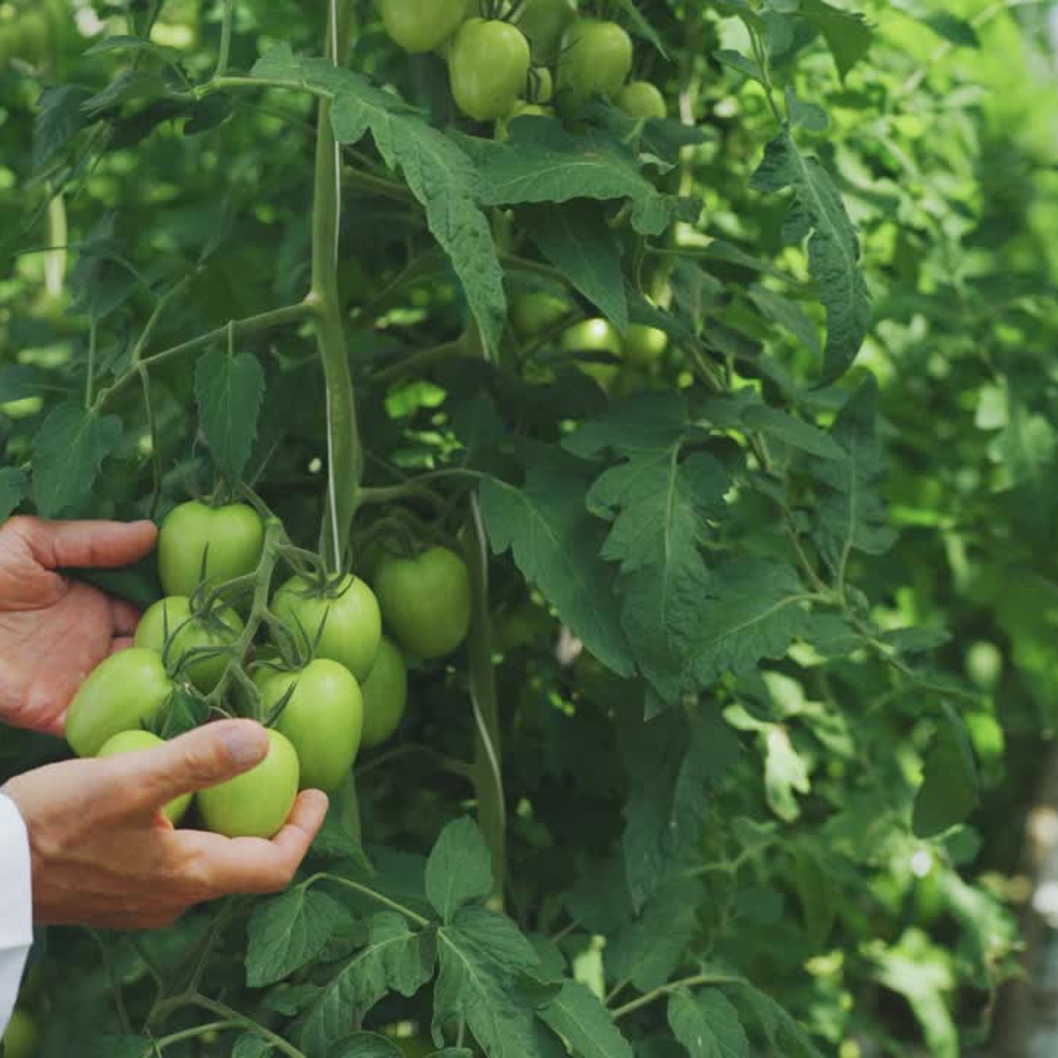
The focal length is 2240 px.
How far away from the viewer does the cluster of green tomatoes near [284, 670] sit?
1: 396 centimetres
2: 57 centimetres
3: 208 centimetres
4: 109 centimetres
4

the green leaf near [416, 168] further than 200 centimetres from cam
1: Yes
2: No
2

Compute the depth of the green tomato near [318, 717] in camera coordinates.
1: 108 centimetres
2: 55 centimetres
3: 28 centimetres
1

How far is the green leaf near [416, 168] away from the green tomato near [318, 717]?
1: 27 centimetres
2: 54 centimetres
1

Calculate the distance from the surface at [209, 606] to the cluster of green tomatoes near [284, 670].
1: 5 centimetres
2: 9 centimetres
1

